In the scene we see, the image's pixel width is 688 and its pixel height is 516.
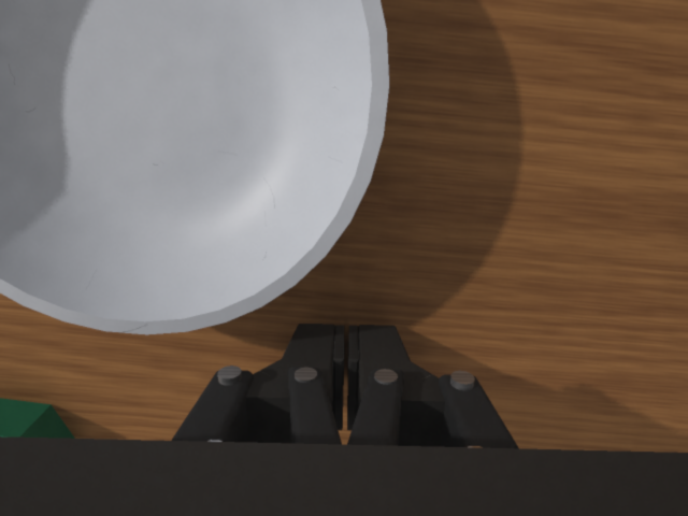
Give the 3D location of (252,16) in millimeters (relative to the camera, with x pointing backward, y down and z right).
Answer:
(-91, -48, -18)

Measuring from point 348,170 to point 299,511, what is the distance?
0.191 ft

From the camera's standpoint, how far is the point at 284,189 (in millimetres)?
98

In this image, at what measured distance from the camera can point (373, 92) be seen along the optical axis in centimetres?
7.8

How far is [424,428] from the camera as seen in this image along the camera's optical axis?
89 mm

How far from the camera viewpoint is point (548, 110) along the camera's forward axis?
0.329 ft

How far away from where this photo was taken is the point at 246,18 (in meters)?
0.091

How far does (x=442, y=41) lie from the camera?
0.096 m

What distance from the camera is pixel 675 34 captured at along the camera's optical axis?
95 millimetres

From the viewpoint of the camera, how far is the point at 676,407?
4.96 inches

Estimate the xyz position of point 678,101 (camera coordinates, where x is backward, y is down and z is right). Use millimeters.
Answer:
(-100, -34, 74)

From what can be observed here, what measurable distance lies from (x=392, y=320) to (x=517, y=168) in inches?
1.88
